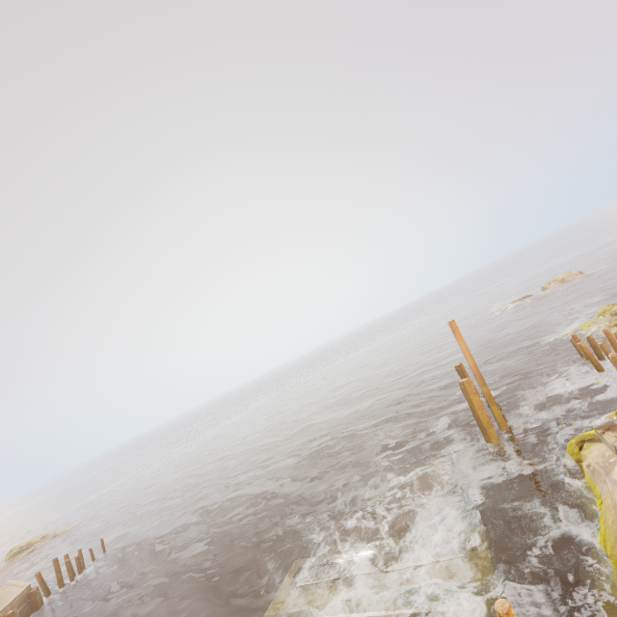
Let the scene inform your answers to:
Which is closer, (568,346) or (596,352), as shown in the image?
(596,352)

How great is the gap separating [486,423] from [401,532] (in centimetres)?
559

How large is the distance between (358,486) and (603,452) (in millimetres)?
11247

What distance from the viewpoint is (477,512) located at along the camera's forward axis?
1077cm

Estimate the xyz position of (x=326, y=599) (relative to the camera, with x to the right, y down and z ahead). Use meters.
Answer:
(0.54, 8.74, 9.28)

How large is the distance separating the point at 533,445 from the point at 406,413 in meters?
11.4

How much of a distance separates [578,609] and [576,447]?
4.20 metres

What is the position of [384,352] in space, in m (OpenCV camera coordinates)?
(16.41, 9.51, 66.88)

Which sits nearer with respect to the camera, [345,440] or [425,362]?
[345,440]

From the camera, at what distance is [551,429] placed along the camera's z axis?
13.4 meters

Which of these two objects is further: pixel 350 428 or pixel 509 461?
pixel 350 428

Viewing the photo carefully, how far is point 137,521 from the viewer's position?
30656mm

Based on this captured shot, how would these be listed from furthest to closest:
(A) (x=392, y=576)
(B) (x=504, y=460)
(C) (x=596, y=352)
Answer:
(C) (x=596, y=352)
(B) (x=504, y=460)
(A) (x=392, y=576)

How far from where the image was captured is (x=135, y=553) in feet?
73.7

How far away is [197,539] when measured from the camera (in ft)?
65.0

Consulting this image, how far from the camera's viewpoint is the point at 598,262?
158 feet

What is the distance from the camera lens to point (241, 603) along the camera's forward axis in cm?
1207

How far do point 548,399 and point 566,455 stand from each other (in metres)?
7.23

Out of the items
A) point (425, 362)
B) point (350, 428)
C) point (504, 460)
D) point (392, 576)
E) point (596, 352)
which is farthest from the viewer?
point (425, 362)

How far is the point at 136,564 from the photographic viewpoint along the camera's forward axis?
20531 millimetres

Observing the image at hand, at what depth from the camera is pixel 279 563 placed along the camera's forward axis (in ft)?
44.0

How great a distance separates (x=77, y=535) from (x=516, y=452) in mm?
48494

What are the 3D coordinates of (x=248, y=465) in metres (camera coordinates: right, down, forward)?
(-6.08, 15.81, 31.14)
